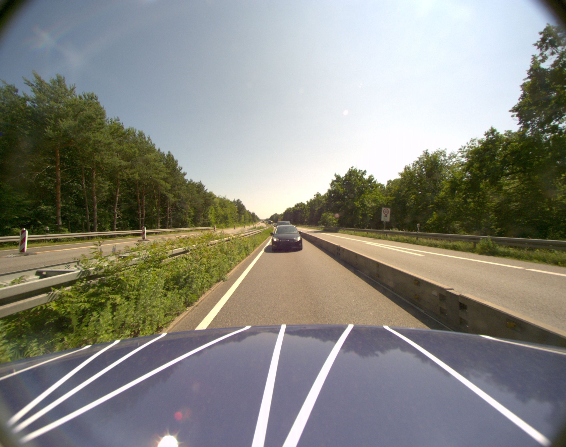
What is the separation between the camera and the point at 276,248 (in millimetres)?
10936

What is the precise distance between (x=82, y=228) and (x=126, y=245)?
15.9m

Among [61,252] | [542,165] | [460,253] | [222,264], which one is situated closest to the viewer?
[222,264]

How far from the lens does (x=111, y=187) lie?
85.0 ft

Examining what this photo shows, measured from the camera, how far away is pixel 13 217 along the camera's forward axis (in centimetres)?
1487

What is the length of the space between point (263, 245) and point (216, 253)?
31.6ft

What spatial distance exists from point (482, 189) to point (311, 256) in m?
22.7

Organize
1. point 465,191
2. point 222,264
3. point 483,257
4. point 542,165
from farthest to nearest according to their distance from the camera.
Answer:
point 465,191 → point 542,165 → point 483,257 → point 222,264

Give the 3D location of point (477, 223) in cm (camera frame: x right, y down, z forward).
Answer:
(2195, -29, 2257)

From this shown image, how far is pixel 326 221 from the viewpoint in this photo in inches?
2137

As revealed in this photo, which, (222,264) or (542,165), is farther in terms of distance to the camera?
(542,165)

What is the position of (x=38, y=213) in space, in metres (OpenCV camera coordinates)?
(-22.97, -1.17, 18.60)

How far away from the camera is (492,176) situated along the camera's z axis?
58.0ft

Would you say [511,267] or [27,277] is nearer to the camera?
[27,277]

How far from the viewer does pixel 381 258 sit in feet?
29.5

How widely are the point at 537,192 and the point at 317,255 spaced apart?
23057 mm

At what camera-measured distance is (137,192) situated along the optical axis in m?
30.5

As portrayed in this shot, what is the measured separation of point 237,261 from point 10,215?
20832 mm

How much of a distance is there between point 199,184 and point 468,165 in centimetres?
5175

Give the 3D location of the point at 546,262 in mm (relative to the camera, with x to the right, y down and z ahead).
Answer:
(9009, 1257, 6815)

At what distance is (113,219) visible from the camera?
1117 inches

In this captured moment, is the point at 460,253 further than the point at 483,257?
Yes

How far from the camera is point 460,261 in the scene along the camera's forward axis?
7.89m
